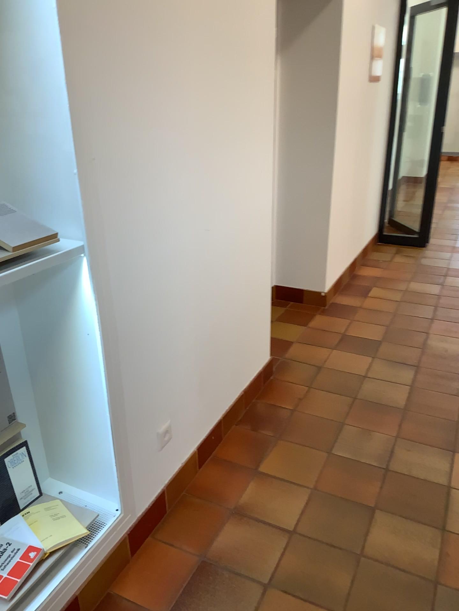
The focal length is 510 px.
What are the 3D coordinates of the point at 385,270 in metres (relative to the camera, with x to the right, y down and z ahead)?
(1.44, -0.27, 4.69)

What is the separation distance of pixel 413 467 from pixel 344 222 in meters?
2.36

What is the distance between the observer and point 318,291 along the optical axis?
13.0 ft

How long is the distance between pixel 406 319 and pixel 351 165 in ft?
4.32

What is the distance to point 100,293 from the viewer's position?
145 cm

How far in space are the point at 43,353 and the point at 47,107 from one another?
0.80 metres

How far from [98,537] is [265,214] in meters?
1.50

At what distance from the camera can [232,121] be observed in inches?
81.3

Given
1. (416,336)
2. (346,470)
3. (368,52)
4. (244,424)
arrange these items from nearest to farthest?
(346,470)
(244,424)
(416,336)
(368,52)

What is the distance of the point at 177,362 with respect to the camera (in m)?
1.95

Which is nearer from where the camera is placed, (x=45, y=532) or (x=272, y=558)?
(x=45, y=532)

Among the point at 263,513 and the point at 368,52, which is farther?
the point at 368,52

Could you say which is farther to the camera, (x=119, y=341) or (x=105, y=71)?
(x=119, y=341)

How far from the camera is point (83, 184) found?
4.42ft

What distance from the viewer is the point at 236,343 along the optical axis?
246cm

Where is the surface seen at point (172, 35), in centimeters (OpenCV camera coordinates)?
(-18, -85, 164)

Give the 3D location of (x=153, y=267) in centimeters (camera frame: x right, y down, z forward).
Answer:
(-25, -10, 169)

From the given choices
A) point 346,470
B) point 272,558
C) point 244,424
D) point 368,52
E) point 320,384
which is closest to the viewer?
point 272,558

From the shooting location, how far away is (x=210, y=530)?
1.91 meters

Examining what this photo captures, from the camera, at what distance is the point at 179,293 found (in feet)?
6.15

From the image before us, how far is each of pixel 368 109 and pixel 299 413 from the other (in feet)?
8.56

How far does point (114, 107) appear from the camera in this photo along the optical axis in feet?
4.64

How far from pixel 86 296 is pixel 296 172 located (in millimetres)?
2490
